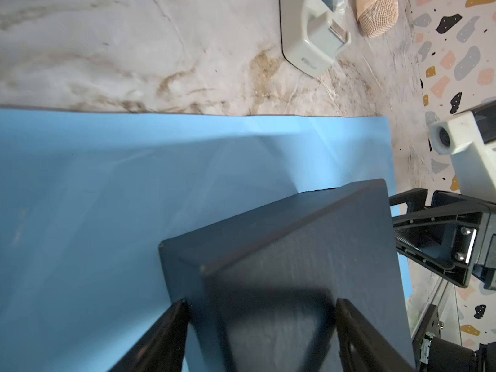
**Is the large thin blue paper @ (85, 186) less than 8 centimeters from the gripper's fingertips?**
no

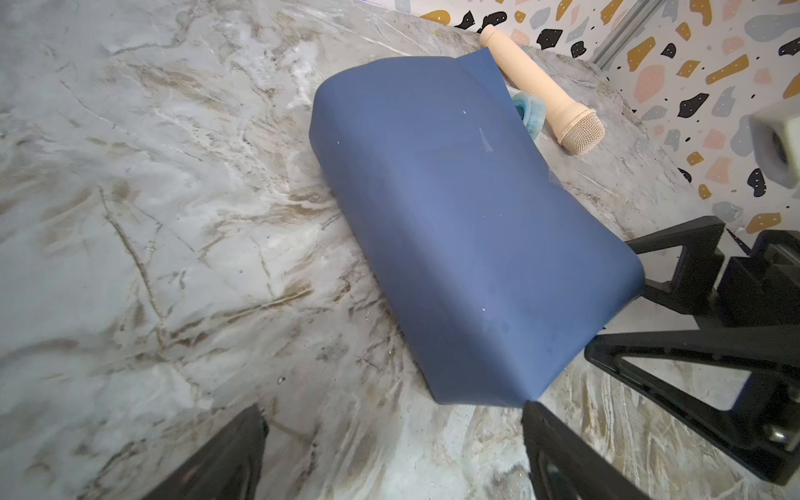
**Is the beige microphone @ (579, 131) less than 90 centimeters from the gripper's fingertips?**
yes

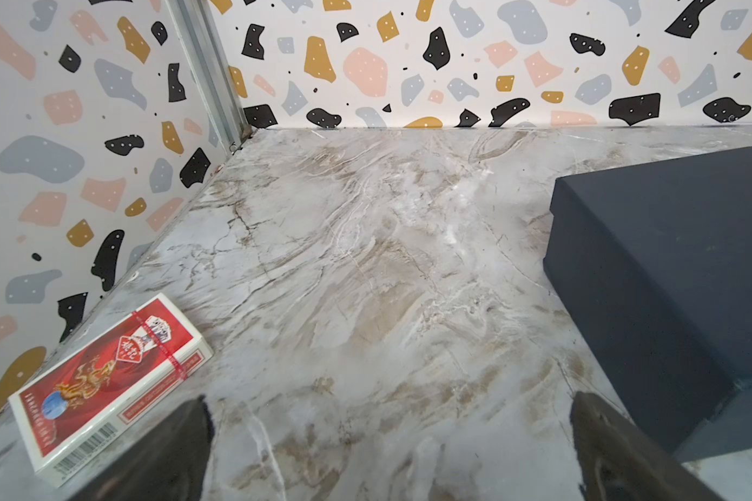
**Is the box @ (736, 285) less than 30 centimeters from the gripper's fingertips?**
yes

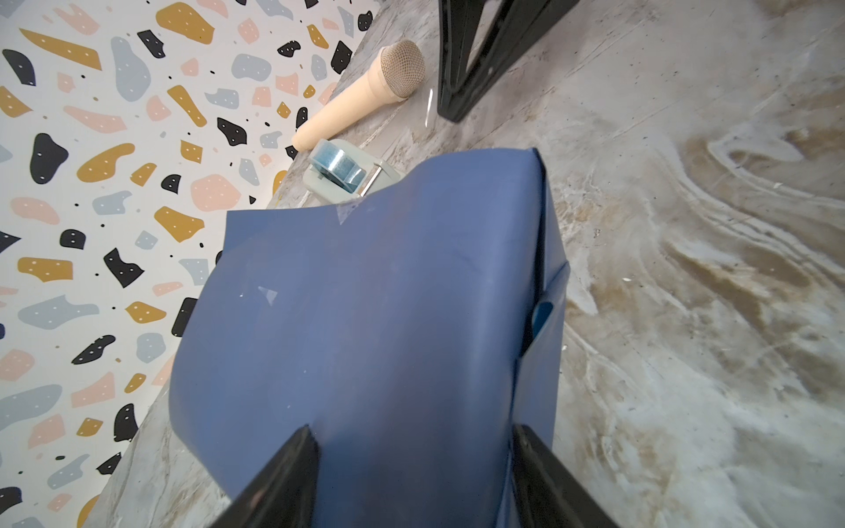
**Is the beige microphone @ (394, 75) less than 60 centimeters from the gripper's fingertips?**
yes

